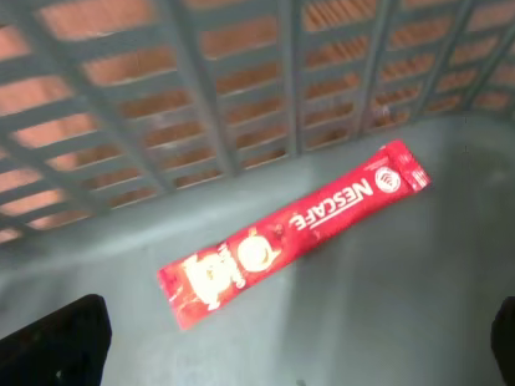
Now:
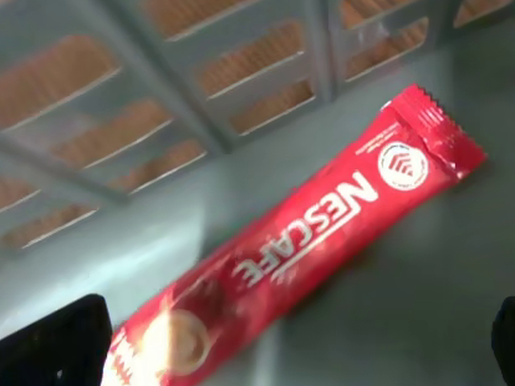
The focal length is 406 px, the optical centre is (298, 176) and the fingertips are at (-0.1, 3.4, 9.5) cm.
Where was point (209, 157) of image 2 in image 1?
[289, 158]
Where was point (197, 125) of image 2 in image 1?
[293, 138]
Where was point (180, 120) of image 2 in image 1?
[288, 135]
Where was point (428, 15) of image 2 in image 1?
[411, 107]
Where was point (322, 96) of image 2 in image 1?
[353, 136]
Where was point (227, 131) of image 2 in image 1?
[302, 145]
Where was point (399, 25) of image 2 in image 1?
[396, 109]
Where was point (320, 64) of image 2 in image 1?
[356, 120]
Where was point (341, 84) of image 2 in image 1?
[364, 131]
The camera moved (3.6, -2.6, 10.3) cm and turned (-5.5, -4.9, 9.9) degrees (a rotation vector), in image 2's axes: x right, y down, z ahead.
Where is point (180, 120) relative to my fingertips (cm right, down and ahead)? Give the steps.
Match in image 1: (288, 135)
Lens distortion: small
Corrected for the turn = (288, 135) rotated by (5.5, 4.9, -9.9) degrees = (312, 95)
Shift in x = 312 - 180 = 132 px
Pixels from centre = 312 - 298 = 14 px
Depth = (focal length * move right - pixels from centre * move ahead) / shift = (406 * 3.6 - 14 * 10.3) / 132 = (1461.6 - 144.2) / 132 = 1317.4 / 132 = 10.0 cm
Right of the camera = (x - centre x) * depth / focal length = (180 - 298) * 10.0 / 406 = -2.9 cm
Down from the camera = (y - centre y) * depth / focal length = (120 - 176) * 10.0 / 406 = -1.4 cm
From the fingertips = (right, down, depth) - fingertips = (-2.9, -1.4, 10.0) - (-0.1, 3.4, 9.5) = (-2.8, -4.8, 0.5) cm
Would the fingertips close on that exact spot? no
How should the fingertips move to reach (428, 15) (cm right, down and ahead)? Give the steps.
Match in image 1: (411, 107)
Lens distortion: small
Corrected for the turn = (411, 107) rotated by (5.5, 4.9, -9.9) degrees = (435, 41)
Shift in y = 41 - 15 = 26 px
Pixels from centre = 41 - 176 = -135 px
Depth = (focal length * move down - pixels from centre * move ahead) / shift = (406 * (-2.6) - (-135) * 10.3) / 26 = (-1055.6 - (-1390.5)) / 26 = 334.9 / 26 = 12.9 cm
Right of the camera = (x - centre x) * depth / focal length = (428 - 298) * 12.9 / 406 = 4.1 cm
Down from the camera = (y - centre y) * depth / focal length = (15 - 176) * 12.9 / 406 = -5.1 cm
From the fingertips = (right, down, depth) - fingertips = (4.1, -5.1, 12.9) - (-0.1, 3.4, 9.5) = (4.2, -8.5, 3.4) cm
Would the fingertips close on that exact spot? no
